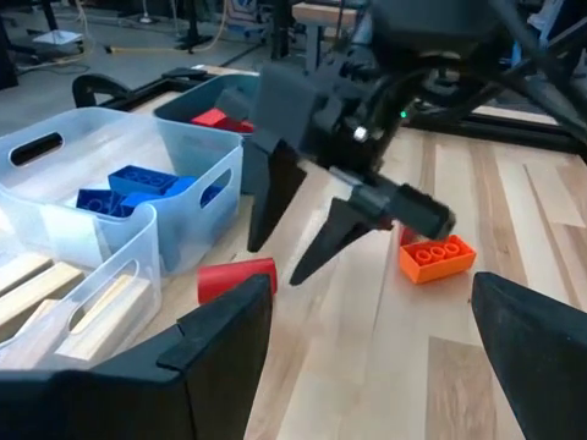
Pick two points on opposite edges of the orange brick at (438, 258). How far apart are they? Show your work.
Physical size ≈ 7.2 cm
Opposite edges: (400, 267), (473, 250)
Size in pixels = √((473 - 400)² + (267 - 250)²) = 75 px
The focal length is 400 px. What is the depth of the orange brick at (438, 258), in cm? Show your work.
Depth = focal length × physical size / size in pixels = 400 × 7.2 / 75 = 38.4 cm
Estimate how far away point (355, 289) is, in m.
0.35
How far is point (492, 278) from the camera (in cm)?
10.1
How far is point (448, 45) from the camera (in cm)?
18.2
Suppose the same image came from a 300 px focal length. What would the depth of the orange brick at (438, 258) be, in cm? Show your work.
Depth = focal length × physical size / size in pixels = 300 × 7.2 / 75 = 28.8 cm
